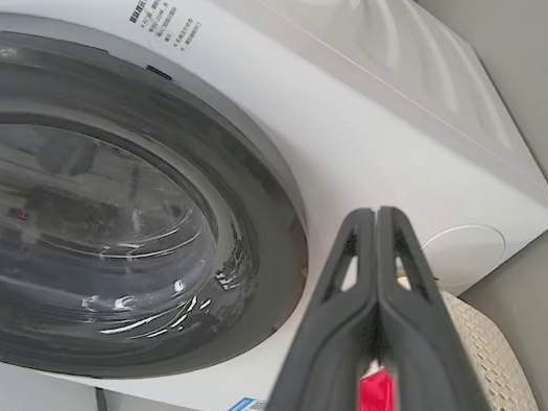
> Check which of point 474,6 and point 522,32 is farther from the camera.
point 474,6
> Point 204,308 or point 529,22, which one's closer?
point 204,308
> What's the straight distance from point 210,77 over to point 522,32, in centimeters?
61.8
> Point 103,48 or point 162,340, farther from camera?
point 162,340
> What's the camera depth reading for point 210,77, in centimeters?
45.8
